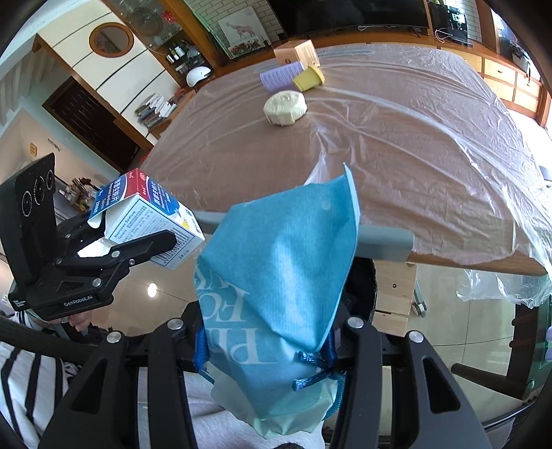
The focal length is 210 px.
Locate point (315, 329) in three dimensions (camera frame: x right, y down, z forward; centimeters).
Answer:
(1.9, 3.7, 7.4)

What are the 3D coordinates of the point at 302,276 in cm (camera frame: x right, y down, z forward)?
(1.3, 1.6, 7.5)

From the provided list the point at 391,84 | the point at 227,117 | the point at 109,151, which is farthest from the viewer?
the point at 109,151

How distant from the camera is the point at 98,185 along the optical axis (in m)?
2.734

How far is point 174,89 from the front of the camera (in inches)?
71.40

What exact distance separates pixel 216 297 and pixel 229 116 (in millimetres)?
335

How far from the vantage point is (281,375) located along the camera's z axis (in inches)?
2.70

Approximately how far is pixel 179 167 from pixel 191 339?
308 millimetres

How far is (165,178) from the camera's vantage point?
32.6cm

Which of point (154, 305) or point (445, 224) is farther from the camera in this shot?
point (154, 305)

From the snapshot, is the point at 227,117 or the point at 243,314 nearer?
the point at 243,314

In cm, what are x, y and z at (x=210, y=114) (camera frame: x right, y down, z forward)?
(-11.1, -23.7, 36.8)

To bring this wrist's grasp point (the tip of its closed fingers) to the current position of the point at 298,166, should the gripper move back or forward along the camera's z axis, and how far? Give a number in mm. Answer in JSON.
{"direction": "forward", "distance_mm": 82}

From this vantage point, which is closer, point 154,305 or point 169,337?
point 169,337

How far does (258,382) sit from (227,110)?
0.400m

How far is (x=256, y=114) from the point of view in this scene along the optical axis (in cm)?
29.2

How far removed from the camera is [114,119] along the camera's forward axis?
56.40 inches

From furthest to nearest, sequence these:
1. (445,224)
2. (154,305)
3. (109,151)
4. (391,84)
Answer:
1. (109,151)
2. (154,305)
3. (391,84)
4. (445,224)

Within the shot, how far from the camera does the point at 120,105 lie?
52.35 inches

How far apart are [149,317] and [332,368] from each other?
1.501 metres

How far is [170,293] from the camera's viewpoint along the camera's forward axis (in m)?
1.199

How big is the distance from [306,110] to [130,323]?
5.639 ft

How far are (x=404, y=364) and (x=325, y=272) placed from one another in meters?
0.050

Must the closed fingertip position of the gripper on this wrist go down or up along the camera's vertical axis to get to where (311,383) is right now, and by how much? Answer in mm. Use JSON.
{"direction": "down", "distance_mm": 22}

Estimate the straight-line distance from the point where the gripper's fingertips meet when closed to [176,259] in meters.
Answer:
0.092

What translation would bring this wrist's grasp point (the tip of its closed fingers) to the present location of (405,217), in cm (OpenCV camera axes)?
(11.0, -4.9, 1.3)

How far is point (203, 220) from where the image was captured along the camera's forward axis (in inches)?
8.27
